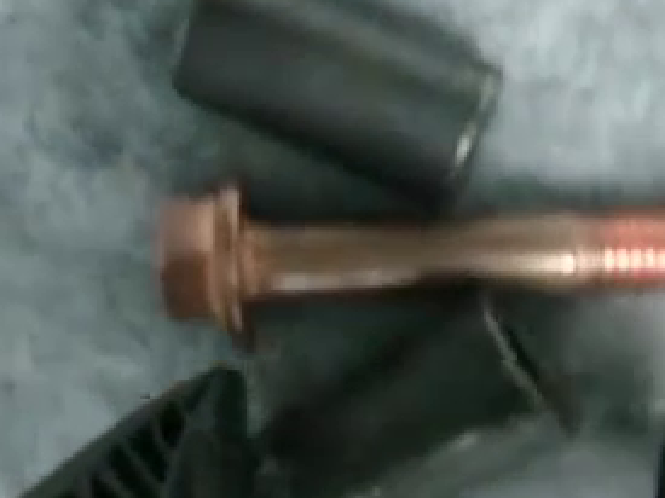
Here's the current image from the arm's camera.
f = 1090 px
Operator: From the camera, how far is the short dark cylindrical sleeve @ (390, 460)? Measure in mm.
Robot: Around 116 mm.
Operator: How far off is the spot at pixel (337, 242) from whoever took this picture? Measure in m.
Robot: 0.12 m.
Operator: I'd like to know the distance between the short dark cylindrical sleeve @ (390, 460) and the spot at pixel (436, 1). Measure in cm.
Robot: They're about 5 cm apart.
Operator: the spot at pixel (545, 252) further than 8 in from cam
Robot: No
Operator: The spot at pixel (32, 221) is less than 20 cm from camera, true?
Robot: Yes
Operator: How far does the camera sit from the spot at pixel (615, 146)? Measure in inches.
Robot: The depth is 5 in.
